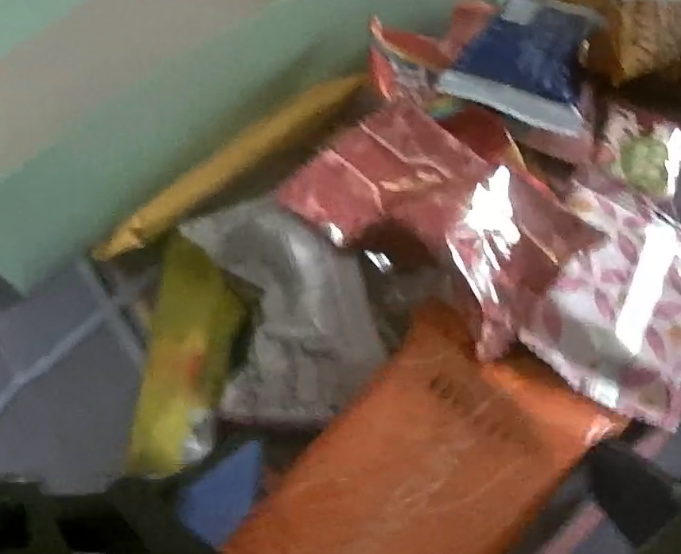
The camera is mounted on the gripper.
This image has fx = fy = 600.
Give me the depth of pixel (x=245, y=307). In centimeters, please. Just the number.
19.6
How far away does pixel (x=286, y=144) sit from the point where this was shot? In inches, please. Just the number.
9.1
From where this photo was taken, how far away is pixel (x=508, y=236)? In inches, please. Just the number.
6.5
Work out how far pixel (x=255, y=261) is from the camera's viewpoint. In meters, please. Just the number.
0.187
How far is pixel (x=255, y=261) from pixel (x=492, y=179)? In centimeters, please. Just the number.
7.7
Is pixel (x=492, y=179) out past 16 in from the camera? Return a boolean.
false
